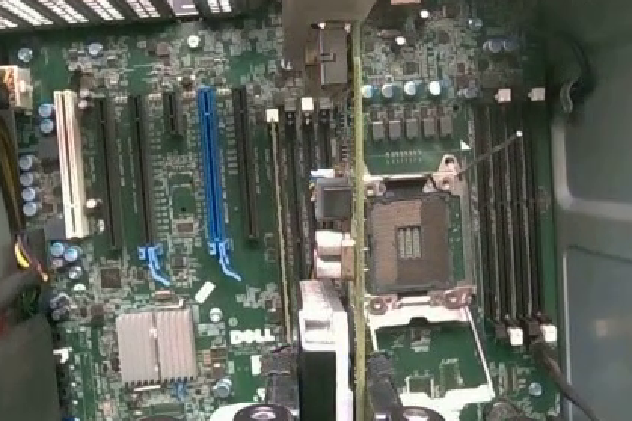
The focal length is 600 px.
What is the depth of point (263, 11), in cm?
35.5
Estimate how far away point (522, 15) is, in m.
0.360
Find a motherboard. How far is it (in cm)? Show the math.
Location: (189, 174)
Edges: (46, 241), (549, 189)
Size in pixels = √((549 − 46)² + (241 − 189)²) = 506 px
True size ≈ 30.7 cm
Depth = focal length × true size ÷ size in pixels = 600 × 30.7 ÷ 506 = 36.4 cm
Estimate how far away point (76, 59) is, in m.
0.353
